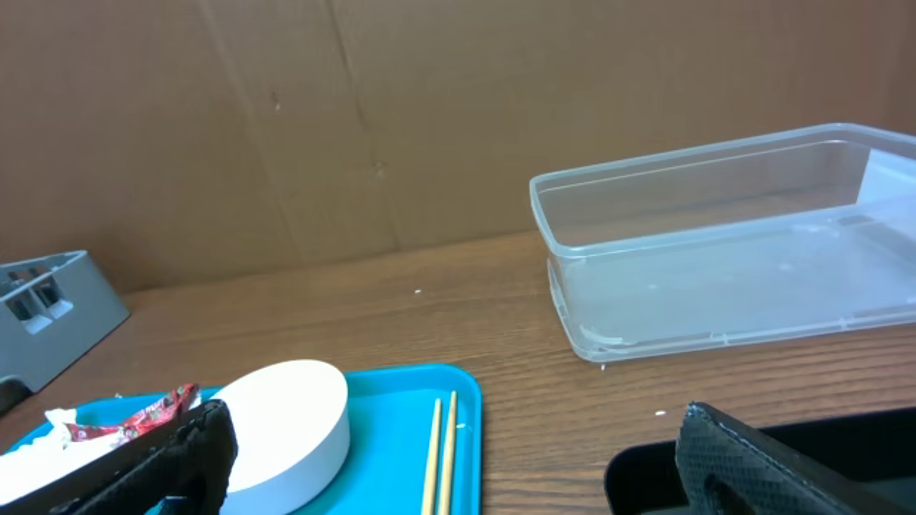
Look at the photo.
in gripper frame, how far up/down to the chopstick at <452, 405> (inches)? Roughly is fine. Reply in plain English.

In the gripper's own frame, the vertical correction needed to align with the chopstick at <452, 405> is 7 inches down.

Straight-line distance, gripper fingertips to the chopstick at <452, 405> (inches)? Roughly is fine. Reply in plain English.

Measured from the fingertips, the chopstick at <452, 405> is 11 inches away.

